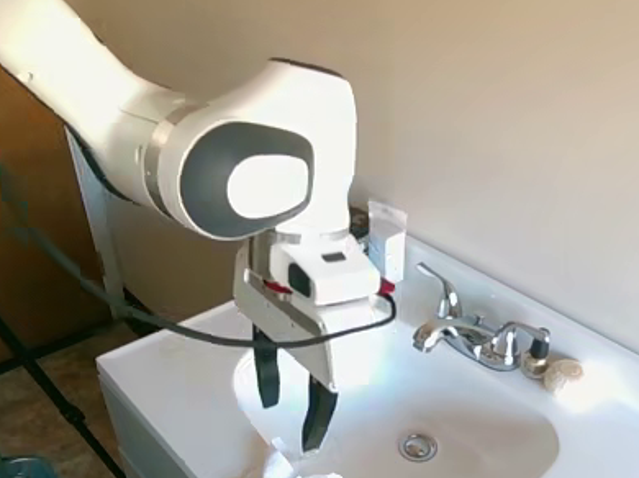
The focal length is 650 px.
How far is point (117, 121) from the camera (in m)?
0.48
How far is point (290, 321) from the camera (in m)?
0.58
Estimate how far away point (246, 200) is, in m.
0.45
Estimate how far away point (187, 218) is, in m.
0.46
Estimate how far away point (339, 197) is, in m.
0.54
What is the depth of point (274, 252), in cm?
54.0
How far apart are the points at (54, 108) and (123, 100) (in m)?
0.05
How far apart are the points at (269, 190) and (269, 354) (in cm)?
24.1
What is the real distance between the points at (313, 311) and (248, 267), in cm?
14.1
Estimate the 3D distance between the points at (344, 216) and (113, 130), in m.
0.19
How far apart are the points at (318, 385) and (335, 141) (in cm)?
21.3
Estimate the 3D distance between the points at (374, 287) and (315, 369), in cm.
9.0
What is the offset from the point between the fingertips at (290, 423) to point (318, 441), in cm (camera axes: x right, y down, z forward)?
3.3, 1.1, -3.5
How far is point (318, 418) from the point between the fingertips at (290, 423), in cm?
6.7
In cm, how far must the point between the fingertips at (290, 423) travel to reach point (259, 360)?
7.2
